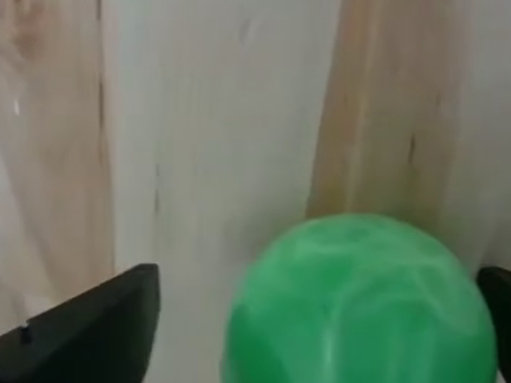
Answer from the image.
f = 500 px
Prompt: What depth would a depth sensor at the camera report for the round green toy vegetable @ [361, 348]?
1) 16 cm
2) 9 cm
3) 5 cm
4) 3 cm
Response: 2)

